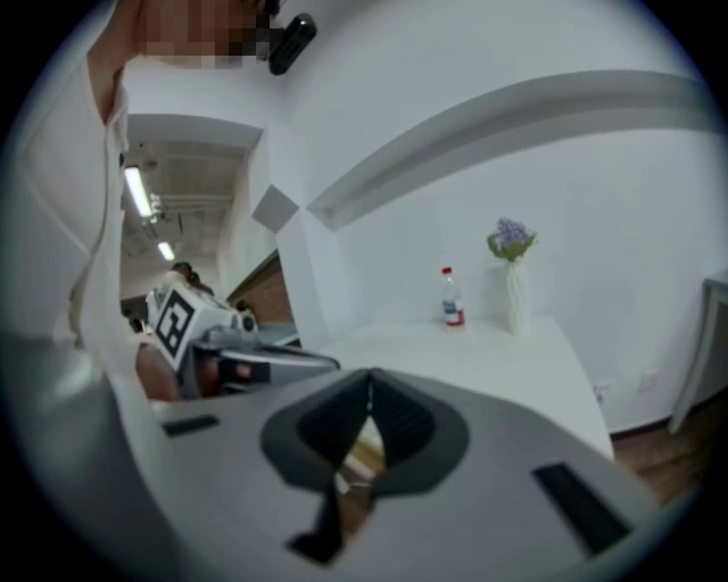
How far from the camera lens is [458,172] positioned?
20.62 inches

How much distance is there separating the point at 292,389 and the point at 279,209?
3.609 ft

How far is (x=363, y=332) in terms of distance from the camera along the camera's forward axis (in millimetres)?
813

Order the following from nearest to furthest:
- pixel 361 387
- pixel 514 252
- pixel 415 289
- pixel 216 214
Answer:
1. pixel 361 387
2. pixel 514 252
3. pixel 415 289
4. pixel 216 214

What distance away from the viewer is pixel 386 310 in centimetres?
87.0

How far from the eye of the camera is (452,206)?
574 millimetres

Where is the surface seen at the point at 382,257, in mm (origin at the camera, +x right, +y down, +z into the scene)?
(72, -152, 819)

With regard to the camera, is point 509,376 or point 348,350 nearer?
point 509,376

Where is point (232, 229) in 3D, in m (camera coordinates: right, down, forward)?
(-2.258, -1.001, 2.347)

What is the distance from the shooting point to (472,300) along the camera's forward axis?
59.9 centimetres

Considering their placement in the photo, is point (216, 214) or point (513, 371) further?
point (216, 214)

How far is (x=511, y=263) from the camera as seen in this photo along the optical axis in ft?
1.24

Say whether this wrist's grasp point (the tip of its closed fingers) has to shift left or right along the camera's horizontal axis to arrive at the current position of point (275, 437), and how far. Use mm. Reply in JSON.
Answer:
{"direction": "left", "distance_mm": 20}

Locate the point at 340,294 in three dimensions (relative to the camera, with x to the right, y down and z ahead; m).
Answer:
(-0.156, 0.035, 0.974)

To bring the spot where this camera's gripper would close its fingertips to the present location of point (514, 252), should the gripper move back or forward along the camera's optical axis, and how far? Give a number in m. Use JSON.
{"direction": "forward", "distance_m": 0.245}

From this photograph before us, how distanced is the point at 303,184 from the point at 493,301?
109.8 centimetres

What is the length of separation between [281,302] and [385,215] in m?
1.49

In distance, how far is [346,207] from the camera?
89.9cm

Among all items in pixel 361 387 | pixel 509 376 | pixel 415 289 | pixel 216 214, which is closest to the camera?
pixel 361 387

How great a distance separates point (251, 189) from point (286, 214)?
1.236ft

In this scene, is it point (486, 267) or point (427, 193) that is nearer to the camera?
point (486, 267)

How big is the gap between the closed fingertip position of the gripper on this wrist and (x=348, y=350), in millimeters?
563

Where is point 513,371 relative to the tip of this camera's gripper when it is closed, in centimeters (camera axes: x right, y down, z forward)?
(31.2, 11.9, 16.8)

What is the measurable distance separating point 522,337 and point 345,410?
533 mm

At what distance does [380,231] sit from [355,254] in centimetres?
20.1

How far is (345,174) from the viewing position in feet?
2.18

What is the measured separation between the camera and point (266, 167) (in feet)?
2.53
